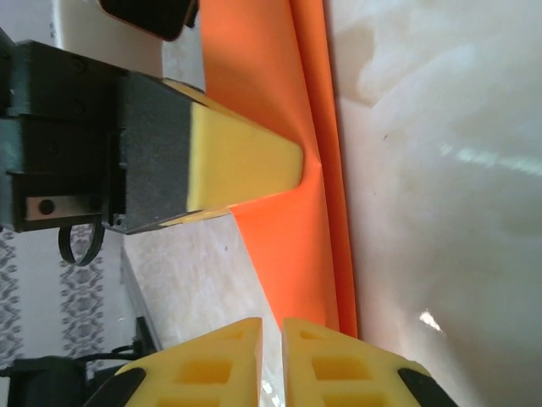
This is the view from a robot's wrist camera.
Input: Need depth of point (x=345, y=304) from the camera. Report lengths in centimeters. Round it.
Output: About 11 centimetres
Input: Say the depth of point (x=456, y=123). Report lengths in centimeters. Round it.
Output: About 9 centimetres
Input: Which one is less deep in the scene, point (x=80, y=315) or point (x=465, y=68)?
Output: Point (x=465, y=68)
